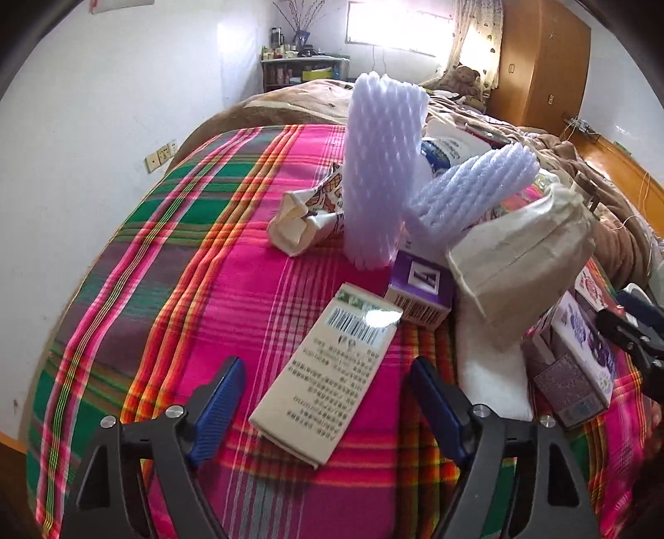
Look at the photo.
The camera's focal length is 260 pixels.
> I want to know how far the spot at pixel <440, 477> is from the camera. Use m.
The depth is 0.084 meters.
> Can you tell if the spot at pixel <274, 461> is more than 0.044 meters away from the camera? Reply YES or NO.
YES
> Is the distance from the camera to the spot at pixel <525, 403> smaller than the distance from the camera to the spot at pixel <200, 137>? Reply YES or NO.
YES
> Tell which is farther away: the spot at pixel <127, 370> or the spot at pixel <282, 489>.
That would be the spot at pixel <127, 370>.
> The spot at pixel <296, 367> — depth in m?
The spot at pixel <296, 367> sits about 0.087 meters away.
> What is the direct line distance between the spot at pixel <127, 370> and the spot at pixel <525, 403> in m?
Straight line: 0.210 meters.
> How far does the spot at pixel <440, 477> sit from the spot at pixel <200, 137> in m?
Roughly 0.673 meters.
